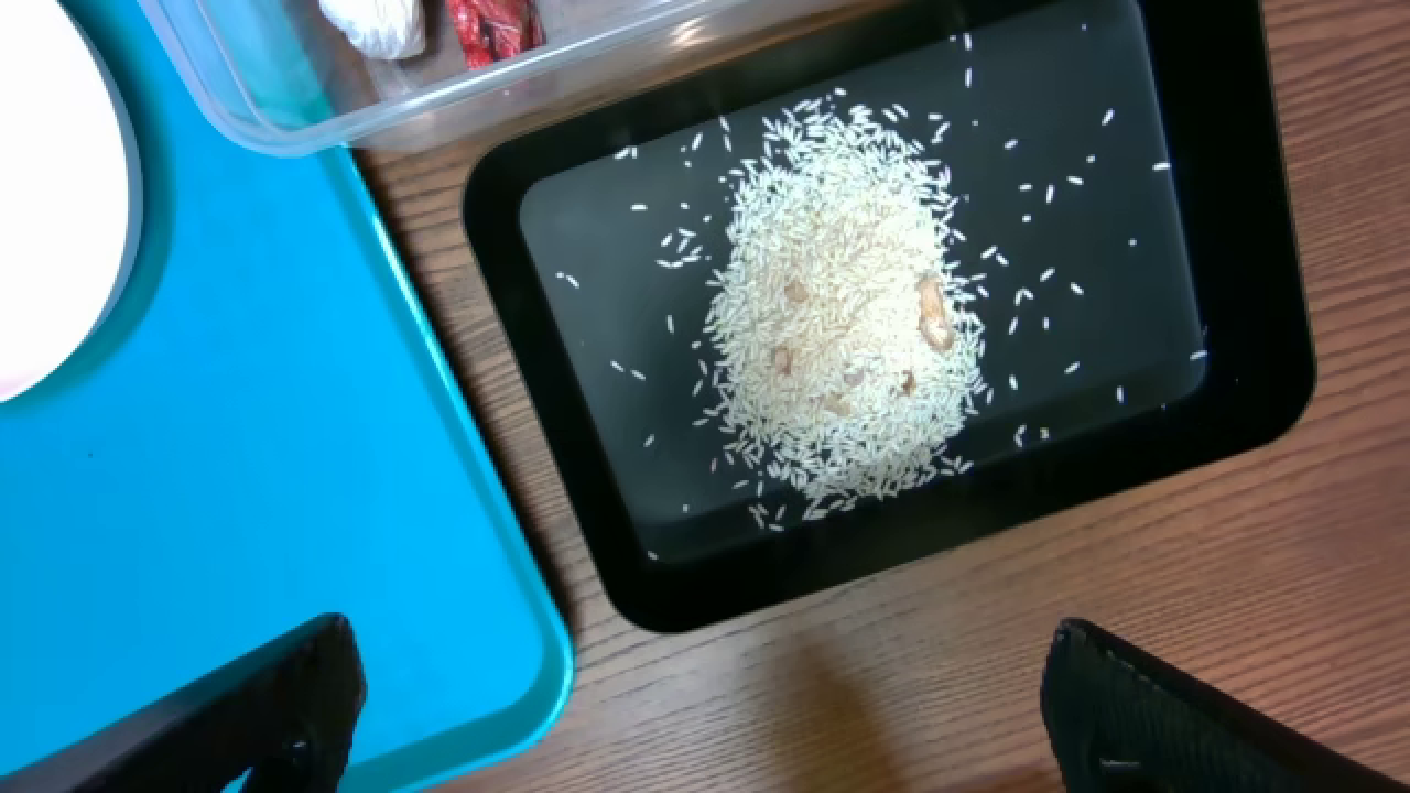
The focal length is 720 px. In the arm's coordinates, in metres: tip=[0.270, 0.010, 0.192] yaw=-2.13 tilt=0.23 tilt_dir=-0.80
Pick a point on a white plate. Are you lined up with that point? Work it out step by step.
White plate: at (71, 183)
Where the gripper would land: (674, 379)
Gap right in the picture ≈ -0.223 m
Gap up in the picture ≈ 0.074 m
Picture right, in the arm's axes = (cos(yaw), sin(yaw)) = (cos(-2.13), sin(-2.13)) = (-0.531, -0.848)
Picture up, in the arm's axes = (-sin(yaw), cos(yaw)) = (0.848, -0.531)
Move = gap right × picture right + gap up × picture up = -0.223 × (-0.531, -0.848) + 0.074 × (0.848, -0.531) = (0.181, 0.150) m
Target = tip + move = (0.270, 0.010) + (0.181, 0.150) = (0.451, 0.160) m
Distance to move = √(0.181² + 0.150²) = 0.235 m
Lined up (within 0.02 m)? 0.235 ≥ 0.02, so no
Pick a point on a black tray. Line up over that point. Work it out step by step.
Black tray: at (1192, 289)
Where the gripper would land: (674, 379)
Gap right in the picture ≈ 0.209 m
Gap up in the picture ≈ 0.037 m
Picture right, in the arm's axes = (cos(yaw), sin(yaw)) = (cos(-2.13), sin(-2.13)) = (-0.531, -0.848)
Picture up, in the arm's axes = (-sin(yaw), cos(yaw)) = (0.848, -0.531)
Move = gap right × picture right + gap up × picture up = 0.209 × (-0.531, -0.848) + 0.037 × (0.848, -0.531) = (-0.080, -0.197) m
Target = tip + move = (0.270, 0.010) + (-0.080, -0.197) = (0.190, -0.187) m
Distance to move = √((-0.080)² + (-0.197)²) = 0.213 m
Lined up to begin with (within 0.02 m)? 0.213 ≥ 0.02, so no
